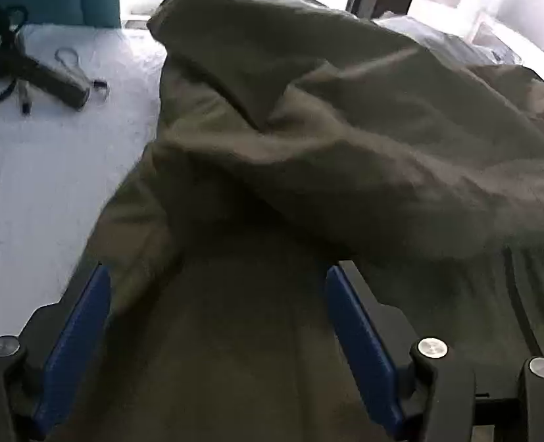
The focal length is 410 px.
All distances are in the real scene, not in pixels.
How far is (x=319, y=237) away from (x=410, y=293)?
65mm

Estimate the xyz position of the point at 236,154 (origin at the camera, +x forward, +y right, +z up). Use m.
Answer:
(0.206, -0.018, 0.034)

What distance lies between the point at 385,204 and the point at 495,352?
121 mm

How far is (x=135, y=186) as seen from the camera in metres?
0.195

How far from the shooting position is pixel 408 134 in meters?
0.280

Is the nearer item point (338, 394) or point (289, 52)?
point (338, 394)

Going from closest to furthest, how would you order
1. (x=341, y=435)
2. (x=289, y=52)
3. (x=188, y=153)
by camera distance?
1. (x=341, y=435)
2. (x=188, y=153)
3. (x=289, y=52)

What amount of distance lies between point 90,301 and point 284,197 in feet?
0.440

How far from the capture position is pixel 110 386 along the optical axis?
15.8 cm

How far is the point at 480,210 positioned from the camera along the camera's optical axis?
0.772 feet

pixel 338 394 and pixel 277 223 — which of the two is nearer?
pixel 338 394

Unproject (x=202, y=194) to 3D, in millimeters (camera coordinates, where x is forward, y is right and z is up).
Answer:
(217, -38, 14)

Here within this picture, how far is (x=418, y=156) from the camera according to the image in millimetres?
236

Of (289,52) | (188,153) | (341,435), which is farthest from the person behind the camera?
(289,52)

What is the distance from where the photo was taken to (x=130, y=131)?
275 mm

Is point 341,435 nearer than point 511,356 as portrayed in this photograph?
Yes

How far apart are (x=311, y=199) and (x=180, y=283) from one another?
0.263 feet

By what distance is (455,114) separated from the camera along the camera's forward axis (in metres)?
0.309

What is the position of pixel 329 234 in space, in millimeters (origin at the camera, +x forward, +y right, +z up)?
(228, 33, -8)

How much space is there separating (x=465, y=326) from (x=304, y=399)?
11.3cm

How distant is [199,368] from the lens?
175mm

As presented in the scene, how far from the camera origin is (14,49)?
0.903 feet

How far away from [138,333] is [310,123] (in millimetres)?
154
